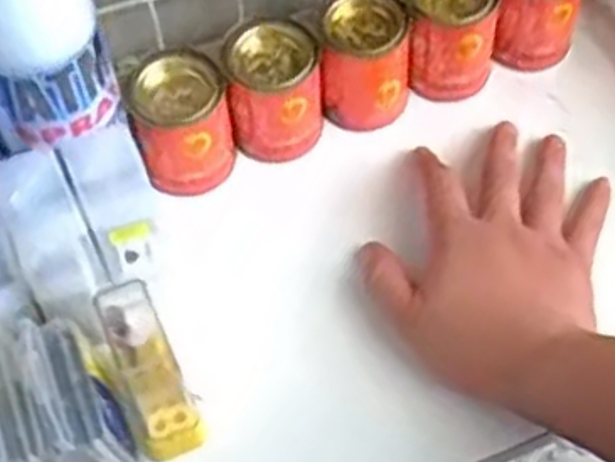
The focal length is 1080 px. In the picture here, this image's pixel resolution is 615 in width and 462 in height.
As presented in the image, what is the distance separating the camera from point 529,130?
69.6 cm

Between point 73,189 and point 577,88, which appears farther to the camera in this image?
point 577,88

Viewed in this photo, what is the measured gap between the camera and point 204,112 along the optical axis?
60.8cm

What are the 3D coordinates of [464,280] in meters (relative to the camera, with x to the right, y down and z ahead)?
(0.081, 0.026, 0.554)

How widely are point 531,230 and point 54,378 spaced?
0.260 meters

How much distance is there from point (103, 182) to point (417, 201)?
6.87 inches

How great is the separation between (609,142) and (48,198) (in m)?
0.340

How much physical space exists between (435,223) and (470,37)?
0.117 metres

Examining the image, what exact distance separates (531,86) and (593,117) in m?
0.046

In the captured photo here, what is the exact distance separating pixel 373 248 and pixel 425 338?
7.2 centimetres

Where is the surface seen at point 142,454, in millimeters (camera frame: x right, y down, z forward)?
(-84, 114, 549)

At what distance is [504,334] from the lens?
20.62 inches

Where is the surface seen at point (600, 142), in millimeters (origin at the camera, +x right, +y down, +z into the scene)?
(182, -55, 667)

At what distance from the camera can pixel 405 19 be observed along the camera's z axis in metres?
0.636

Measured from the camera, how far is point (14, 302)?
528 millimetres

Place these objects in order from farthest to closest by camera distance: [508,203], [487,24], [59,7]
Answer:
[487,24] > [508,203] > [59,7]

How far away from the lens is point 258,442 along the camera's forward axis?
0.564 meters

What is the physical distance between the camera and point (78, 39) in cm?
51.5

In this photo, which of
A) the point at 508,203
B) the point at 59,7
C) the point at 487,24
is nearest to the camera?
the point at 59,7

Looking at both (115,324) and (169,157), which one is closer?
(115,324)

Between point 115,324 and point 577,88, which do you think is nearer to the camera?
point 115,324

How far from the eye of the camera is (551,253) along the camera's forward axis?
1.866 ft

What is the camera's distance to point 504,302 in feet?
1.776
